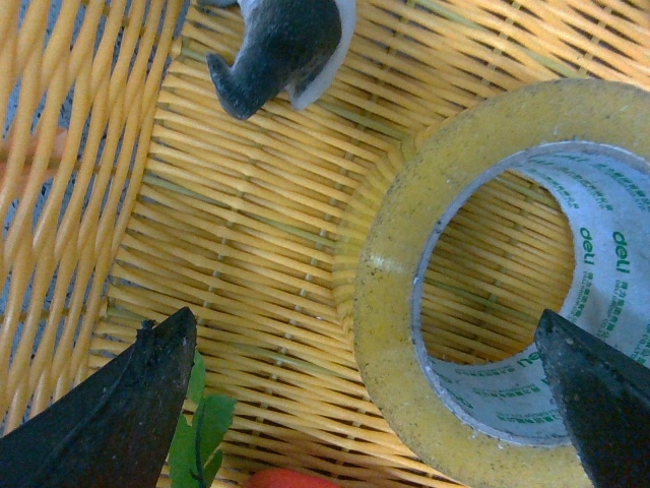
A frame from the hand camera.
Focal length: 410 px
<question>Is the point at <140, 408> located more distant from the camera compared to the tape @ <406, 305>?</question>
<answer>No.</answer>
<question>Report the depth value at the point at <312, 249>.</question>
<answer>Looking through the camera, the point at <312, 249> is about 14.5 centimetres away.</answer>
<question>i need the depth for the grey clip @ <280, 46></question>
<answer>The z-distance from the camera to the grey clip @ <280, 46> is 9.5 centimetres.</answer>
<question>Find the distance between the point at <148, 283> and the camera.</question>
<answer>The depth of the point at <148, 283> is 13.8 centimetres.</answer>
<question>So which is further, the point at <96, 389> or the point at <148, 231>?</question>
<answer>Measured from the camera, the farther of the point at <96, 389> and the point at <148, 231> is the point at <148, 231>.</answer>
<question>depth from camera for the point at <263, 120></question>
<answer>In this image, the depth of the point at <263, 120> is roughly 13.6 centimetres.</answer>
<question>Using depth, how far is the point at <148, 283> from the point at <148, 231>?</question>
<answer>A straight line from the point at <148, 283> to the point at <148, 231> would be 1.8 centimetres long.</answer>
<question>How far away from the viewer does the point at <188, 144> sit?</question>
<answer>The camera sees the point at <188, 144> at a depth of 13.5 centimetres.</answer>
